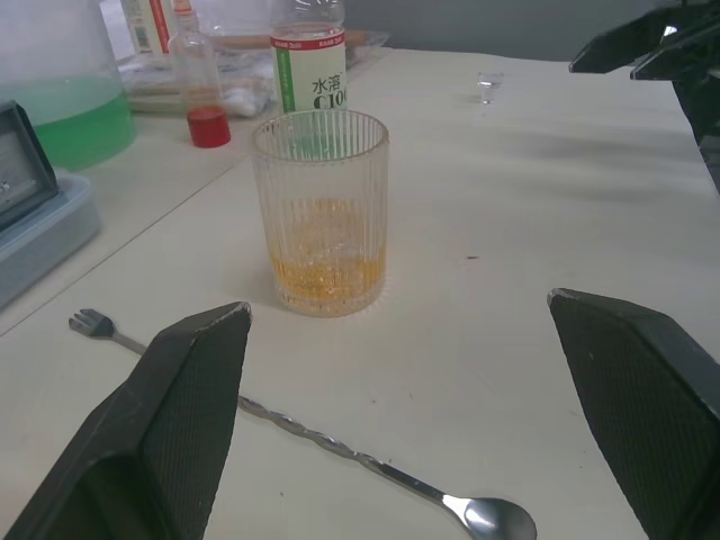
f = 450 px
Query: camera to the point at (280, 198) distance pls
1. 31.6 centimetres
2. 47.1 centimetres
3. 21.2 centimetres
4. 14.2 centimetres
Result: 3
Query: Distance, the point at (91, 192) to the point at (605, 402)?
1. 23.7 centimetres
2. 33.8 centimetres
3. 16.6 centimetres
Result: 2
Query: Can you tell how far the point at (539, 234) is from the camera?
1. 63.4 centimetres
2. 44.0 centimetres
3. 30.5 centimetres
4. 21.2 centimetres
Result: 3
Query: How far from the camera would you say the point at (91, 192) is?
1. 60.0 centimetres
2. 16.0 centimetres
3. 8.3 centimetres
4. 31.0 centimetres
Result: 4
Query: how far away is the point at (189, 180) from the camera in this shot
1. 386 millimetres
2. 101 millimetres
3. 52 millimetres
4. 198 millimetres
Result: 1
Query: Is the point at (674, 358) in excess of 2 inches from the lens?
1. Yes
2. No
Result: 1
